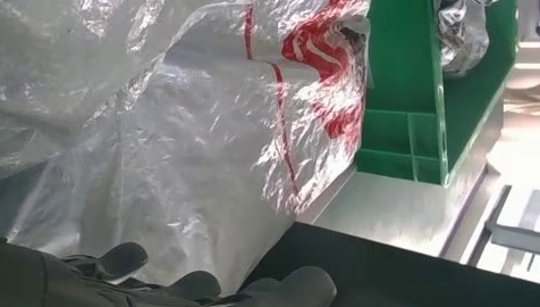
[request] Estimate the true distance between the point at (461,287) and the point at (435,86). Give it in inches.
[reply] 7.9 inches.
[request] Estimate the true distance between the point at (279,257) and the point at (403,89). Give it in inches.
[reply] 8.2 inches.
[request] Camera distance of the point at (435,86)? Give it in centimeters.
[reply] 45.3 centimeters.
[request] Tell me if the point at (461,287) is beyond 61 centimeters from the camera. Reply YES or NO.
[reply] NO.
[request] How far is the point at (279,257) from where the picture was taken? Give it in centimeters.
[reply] 36.4 centimeters.
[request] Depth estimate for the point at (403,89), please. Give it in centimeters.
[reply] 47.2 centimeters.
